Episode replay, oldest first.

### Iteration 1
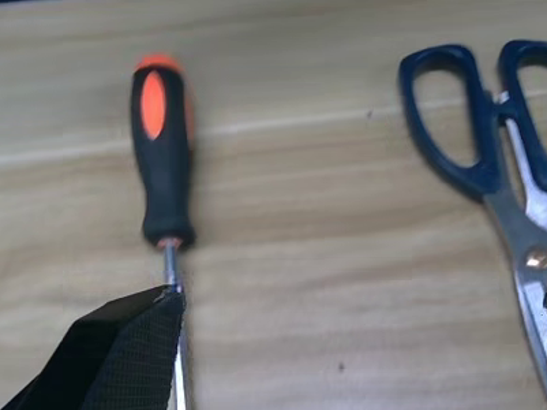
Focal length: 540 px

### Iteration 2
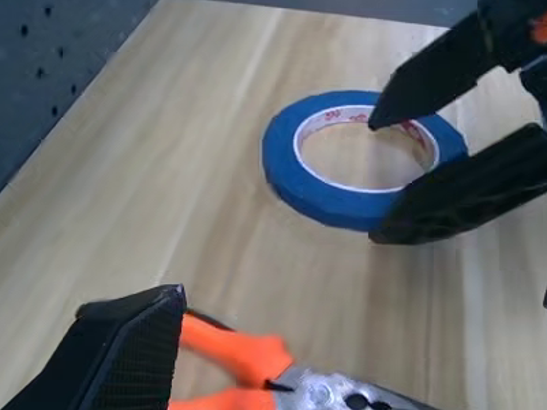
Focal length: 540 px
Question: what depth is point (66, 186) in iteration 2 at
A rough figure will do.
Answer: 12 inches

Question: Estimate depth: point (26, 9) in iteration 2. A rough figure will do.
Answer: 12 inches

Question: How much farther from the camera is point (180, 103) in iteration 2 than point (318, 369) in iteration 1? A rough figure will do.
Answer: 6 inches

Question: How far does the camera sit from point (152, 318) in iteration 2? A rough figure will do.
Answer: 3 inches

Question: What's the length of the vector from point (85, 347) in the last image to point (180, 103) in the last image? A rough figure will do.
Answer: 11 inches

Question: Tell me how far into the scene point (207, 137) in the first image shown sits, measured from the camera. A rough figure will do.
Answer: 10 inches

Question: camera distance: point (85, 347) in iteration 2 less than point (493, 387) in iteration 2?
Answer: Yes

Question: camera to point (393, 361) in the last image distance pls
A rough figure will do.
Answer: 8 inches

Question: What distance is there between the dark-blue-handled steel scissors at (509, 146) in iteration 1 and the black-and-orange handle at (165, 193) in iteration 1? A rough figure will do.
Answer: 6 inches

